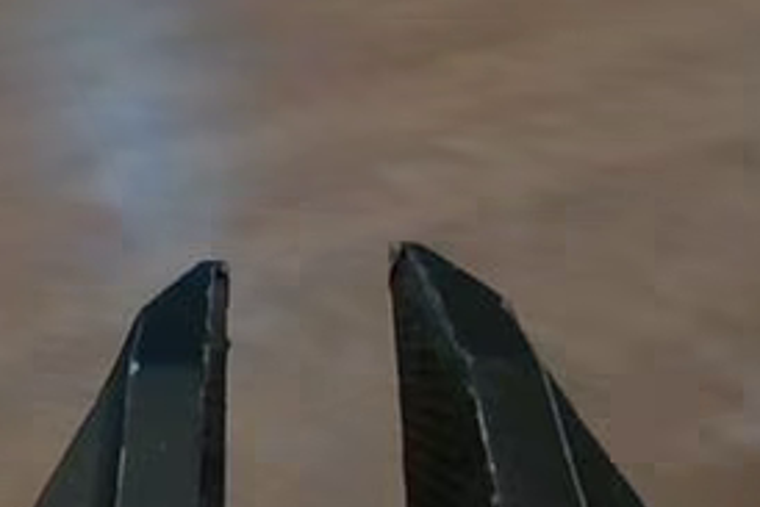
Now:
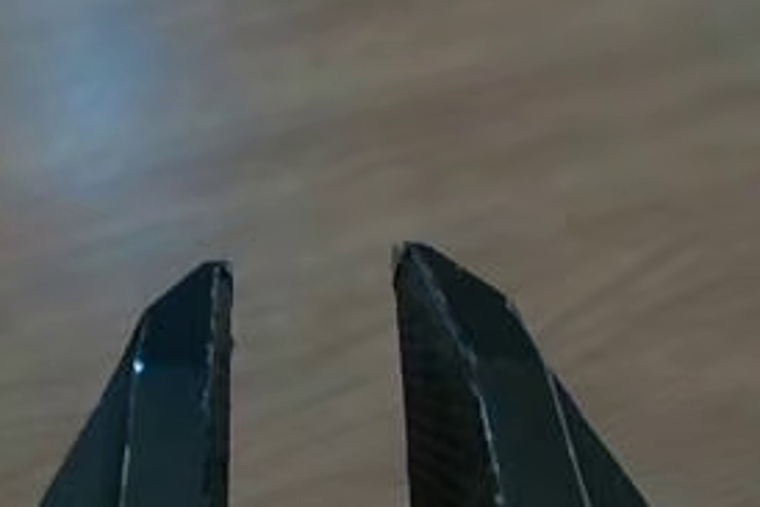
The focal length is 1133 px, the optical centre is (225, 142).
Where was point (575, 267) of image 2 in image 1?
out of view
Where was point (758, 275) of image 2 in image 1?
out of view
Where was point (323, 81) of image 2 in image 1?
out of view
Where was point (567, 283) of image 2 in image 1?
out of view
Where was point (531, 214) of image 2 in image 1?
out of view
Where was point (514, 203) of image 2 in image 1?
out of view
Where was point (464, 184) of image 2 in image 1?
out of view
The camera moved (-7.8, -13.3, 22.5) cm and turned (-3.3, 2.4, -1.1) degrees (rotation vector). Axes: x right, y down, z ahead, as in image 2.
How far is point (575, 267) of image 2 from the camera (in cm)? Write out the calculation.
In image 1: out of view, so can't triangulate
Estimated depth ≈ 27.3 cm
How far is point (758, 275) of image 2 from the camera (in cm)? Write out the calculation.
In image 1: out of view, so can't triangulate
Estimated depth ≈ 26.4 cm
